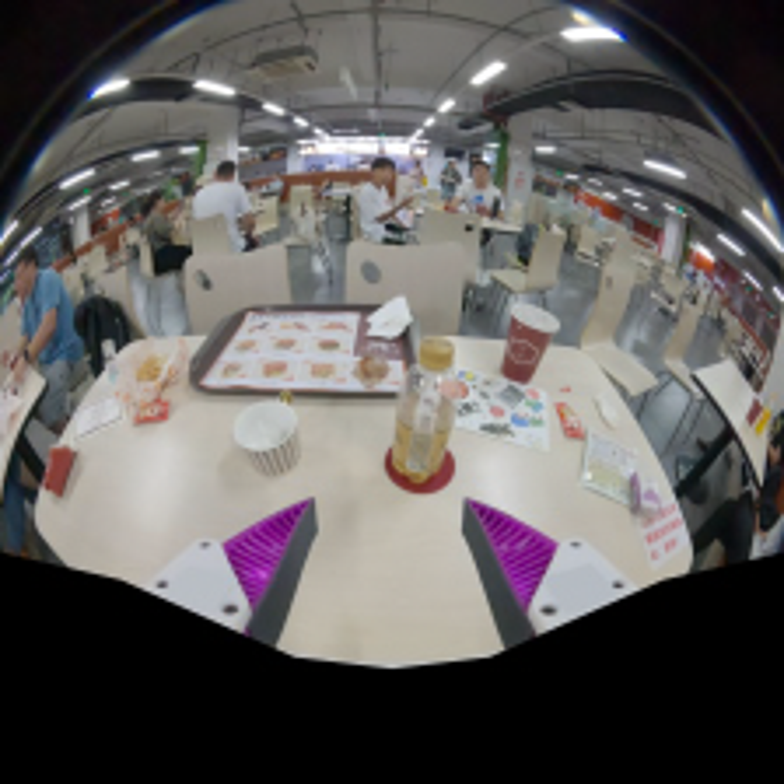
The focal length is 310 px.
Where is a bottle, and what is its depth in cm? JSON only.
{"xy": [425, 414], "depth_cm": 27.2}
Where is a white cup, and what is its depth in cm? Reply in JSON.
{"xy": [267, 435], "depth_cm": 38.1}
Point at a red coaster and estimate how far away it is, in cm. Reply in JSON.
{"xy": [435, 484], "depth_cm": 36.0}
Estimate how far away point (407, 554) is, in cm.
29.0
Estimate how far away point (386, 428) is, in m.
0.428
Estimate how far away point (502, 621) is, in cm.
7.1
